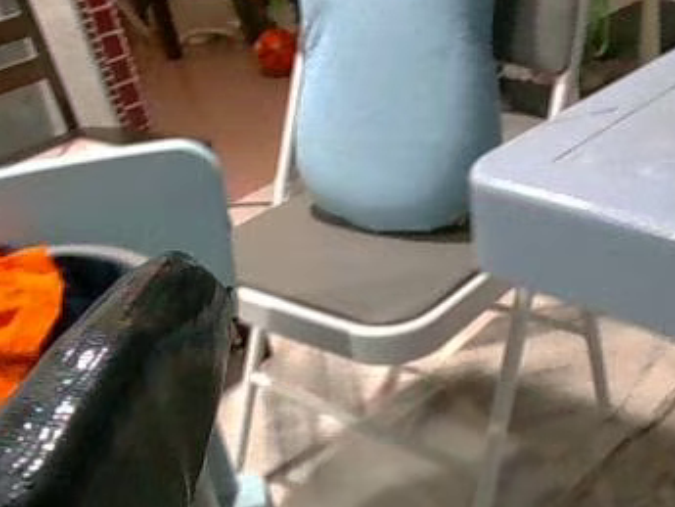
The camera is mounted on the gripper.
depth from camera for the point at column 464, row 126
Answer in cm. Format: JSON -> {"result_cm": 92.1}
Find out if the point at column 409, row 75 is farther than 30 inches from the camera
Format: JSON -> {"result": true}
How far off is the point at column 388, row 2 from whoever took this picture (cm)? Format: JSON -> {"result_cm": 95.8}
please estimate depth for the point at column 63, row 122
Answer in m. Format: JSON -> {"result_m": 1.555}
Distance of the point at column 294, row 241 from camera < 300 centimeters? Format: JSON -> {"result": true}
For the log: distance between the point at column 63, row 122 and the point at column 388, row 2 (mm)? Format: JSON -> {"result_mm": 831}
